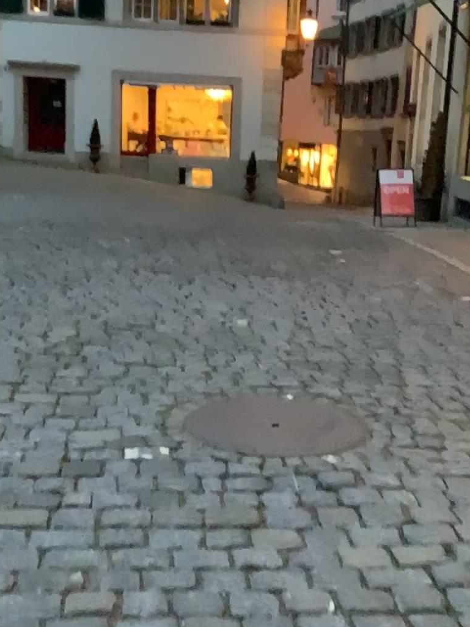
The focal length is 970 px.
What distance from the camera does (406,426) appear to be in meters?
4.10

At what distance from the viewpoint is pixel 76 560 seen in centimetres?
283

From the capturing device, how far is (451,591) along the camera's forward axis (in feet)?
8.98

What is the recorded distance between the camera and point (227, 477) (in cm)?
349

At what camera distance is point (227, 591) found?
270cm

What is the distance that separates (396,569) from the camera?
9.41 ft

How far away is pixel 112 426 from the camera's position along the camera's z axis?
3.92m

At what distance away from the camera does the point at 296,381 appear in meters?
4.65
